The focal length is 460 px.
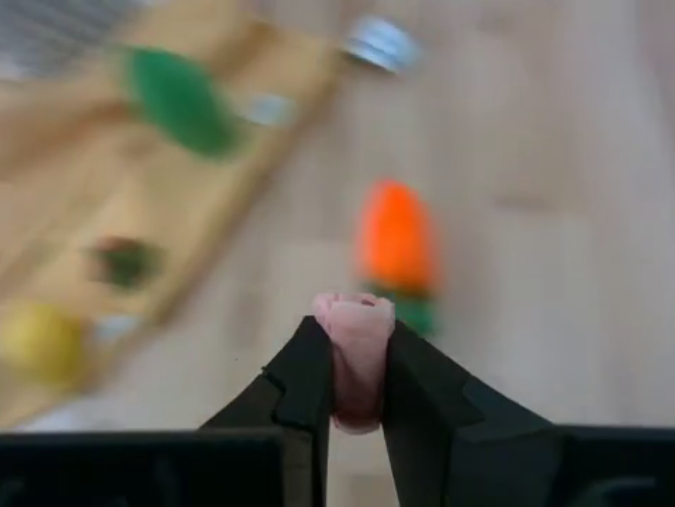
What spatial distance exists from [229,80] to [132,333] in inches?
7.77

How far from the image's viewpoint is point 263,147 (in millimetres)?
307

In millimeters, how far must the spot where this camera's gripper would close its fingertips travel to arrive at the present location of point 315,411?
46

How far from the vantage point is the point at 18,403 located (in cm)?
28.5

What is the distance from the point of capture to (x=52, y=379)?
0.269m

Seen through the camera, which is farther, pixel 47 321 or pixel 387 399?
pixel 47 321

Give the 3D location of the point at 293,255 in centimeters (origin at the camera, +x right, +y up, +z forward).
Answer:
(-2.8, -0.1, 28.6)

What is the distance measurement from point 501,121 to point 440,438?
0.264 meters

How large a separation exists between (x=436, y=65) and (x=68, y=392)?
1.073ft

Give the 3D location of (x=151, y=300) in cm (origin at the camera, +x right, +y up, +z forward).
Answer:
(-11.9, -3.0, 28.2)

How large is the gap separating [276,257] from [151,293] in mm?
84

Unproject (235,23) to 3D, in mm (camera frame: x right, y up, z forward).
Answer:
(-77, 172, 336)

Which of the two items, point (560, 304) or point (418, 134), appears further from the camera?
point (418, 134)

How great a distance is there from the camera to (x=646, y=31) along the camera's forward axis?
29.0 centimetres

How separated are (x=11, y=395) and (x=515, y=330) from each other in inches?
12.53

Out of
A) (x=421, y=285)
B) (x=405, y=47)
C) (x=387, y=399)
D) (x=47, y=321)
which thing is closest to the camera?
(x=387, y=399)

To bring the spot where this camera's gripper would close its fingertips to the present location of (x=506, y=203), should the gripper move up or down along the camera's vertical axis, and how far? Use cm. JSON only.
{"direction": "up", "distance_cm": 4.9}

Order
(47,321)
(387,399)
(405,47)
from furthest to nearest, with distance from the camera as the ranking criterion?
1. (405,47)
2. (47,321)
3. (387,399)

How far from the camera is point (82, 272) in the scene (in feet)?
1.010

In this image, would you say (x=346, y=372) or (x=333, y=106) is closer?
(x=346, y=372)

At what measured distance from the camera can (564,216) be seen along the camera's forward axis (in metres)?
0.260

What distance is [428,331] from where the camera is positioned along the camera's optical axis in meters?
0.238

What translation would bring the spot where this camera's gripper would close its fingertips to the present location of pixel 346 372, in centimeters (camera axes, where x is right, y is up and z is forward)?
(-0.1, -0.4, -1.8)

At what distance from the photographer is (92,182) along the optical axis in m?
0.329

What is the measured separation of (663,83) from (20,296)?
0.440 m

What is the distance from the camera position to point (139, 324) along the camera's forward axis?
0.287 metres

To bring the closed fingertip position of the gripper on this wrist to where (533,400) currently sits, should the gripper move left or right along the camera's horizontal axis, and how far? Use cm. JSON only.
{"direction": "right", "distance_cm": 9.3}
